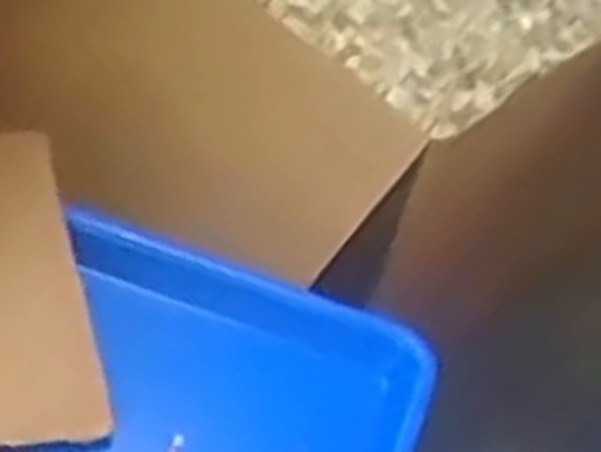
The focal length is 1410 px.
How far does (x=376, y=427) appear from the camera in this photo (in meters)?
0.789

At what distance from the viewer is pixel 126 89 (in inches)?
36.57

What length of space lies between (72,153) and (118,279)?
191 mm

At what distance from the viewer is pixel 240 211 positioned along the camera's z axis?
981 millimetres

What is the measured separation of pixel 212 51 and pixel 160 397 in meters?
0.259

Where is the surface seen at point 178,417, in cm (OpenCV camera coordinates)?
(-6.4, 10.1, 74.7)

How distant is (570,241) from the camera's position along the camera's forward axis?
46.28 inches

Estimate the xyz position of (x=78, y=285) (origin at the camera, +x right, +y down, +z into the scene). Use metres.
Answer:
(-0.126, 0.033, 0.798)

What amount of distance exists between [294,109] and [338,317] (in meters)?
0.177

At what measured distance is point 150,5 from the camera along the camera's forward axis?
896 millimetres

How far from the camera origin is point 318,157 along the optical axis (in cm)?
94.2

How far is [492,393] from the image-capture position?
4.384ft

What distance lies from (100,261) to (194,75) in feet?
0.556

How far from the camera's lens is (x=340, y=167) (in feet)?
3.095

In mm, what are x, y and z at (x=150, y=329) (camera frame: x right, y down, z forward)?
(-83, 57, 787)

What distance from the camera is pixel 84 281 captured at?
0.796m
